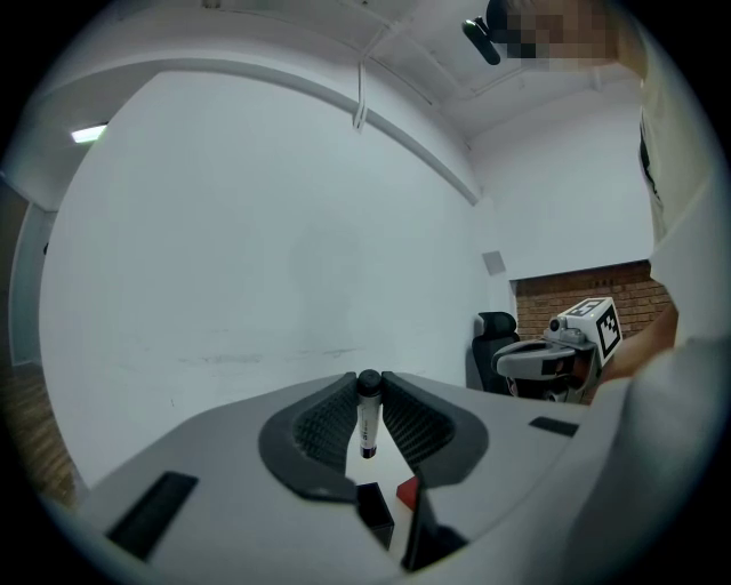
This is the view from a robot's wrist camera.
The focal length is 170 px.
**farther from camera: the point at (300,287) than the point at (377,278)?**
No.

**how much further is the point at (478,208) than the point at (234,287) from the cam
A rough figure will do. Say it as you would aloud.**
Ninety-four centimetres.

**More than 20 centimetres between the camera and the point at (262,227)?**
Yes.

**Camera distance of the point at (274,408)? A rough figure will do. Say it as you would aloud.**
Six centimetres.

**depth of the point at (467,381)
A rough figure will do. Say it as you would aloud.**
Ninety-two centimetres.

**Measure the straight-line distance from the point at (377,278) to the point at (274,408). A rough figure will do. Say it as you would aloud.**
Fifty-four centimetres.

